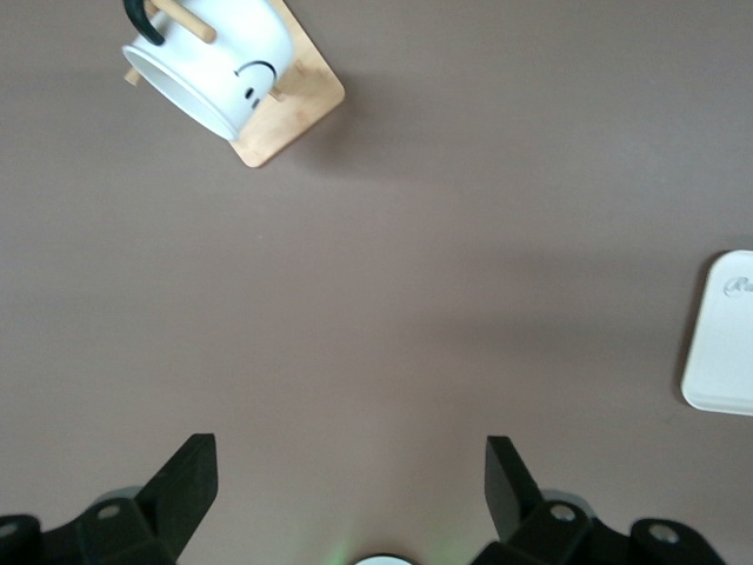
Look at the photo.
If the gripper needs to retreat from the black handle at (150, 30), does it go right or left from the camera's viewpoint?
Right
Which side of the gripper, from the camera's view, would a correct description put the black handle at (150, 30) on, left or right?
Left
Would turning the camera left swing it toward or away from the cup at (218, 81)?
Toward
